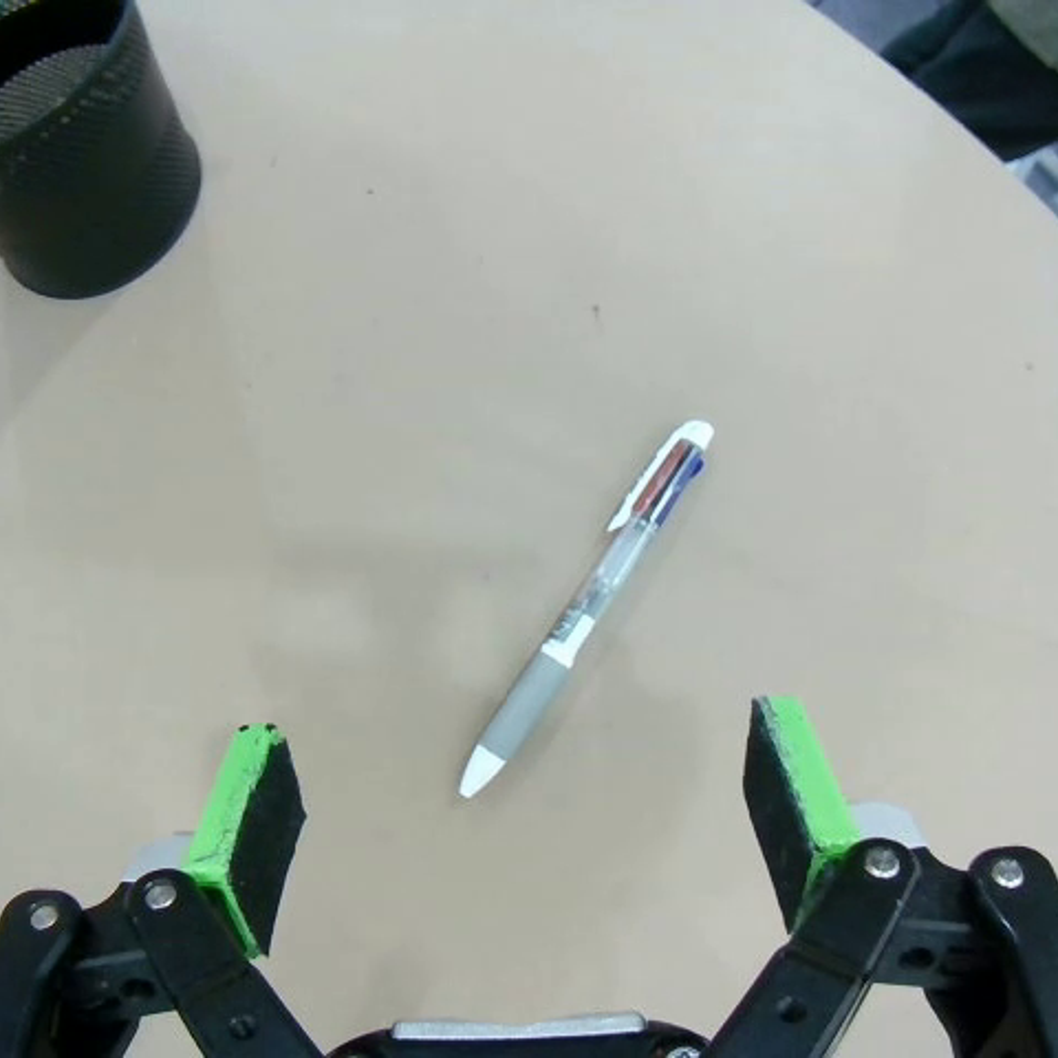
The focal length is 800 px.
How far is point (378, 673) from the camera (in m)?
0.241
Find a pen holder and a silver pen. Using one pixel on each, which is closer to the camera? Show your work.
Pen holder: pixel (73, 177), depth ≈ 17.9 cm
Silver pen: pixel (675, 463), depth ≈ 25.3 cm
Compare the depths: 17.9 < 25.3
Closer to the camera: pen holder
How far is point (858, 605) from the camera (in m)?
0.265
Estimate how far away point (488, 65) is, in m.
0.265
